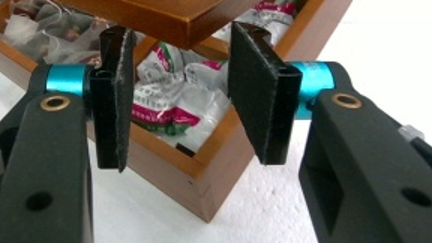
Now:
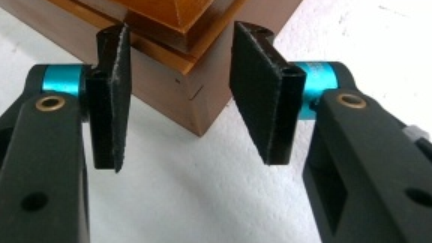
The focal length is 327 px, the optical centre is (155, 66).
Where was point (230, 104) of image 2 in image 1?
[232, 191]
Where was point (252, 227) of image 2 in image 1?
out of view
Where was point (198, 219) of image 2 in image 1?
out of view
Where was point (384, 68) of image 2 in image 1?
hidden
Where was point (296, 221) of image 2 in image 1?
out of view
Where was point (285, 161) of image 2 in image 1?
on the gripper
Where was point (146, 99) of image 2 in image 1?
[160, 187]
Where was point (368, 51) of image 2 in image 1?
hidden
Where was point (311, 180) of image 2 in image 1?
on the gripper
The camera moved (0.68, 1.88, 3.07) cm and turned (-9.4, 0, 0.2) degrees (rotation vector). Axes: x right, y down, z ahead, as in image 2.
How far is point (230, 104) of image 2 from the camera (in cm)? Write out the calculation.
Match in image 1: (232, 191)
Lens distortion: small
Without the rotation = (232, 191) rotated by (9.4, 0, -0.2) degrees = (229, 132)
Shift in y = 132 - 104 = 28 px
Pixels from centre = 132 - 66 = 66 px
Depth = (focal length × move down - pixels from centre × move ahead) / shift = (327 × 1.88 - 66 × 3.07) / 28 = (614.76 - 202.62) / 28 = 412.14 / 28 = 14.7 cm
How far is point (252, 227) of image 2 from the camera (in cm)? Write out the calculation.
Match in image 1: out of view, so can't triangulate
Depth by eye ≈ 11.2 cm
